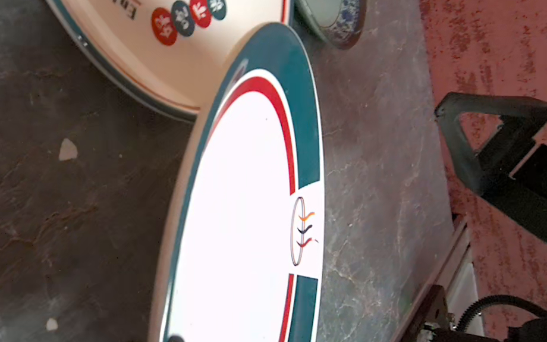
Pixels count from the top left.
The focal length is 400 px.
Which is closer: the spot at 538,260, the spot at 40,99? Answer in a sentence.
Answer:
The spot at 40,99 is closest.
What depth would a depth sensor at the camera report for the spot at 432,174? Roughly is fine. Tell me briefly.
Answer:
Approximately 25 in.
Do you think the spot at 1,9 or the spot at 118,221 is closer to the camera? Tell me briefly.
Answer:
The spot at 1,9, it seems.
How far is it from the spot at 118,221 over to the spot at 432,174? Roughly is fine. Answer in a sentence.
Answer:
It comes to 21 in.
Range to the spot at 60,66? Roughly is fine. Tell me briefly.
Answer:
6 in from the camera.
how far is the spot at 60,66 from the spot at 538,260 in real life
Roughly is fine. Tell me briefly.
Answer:
Straight line: 30 in.
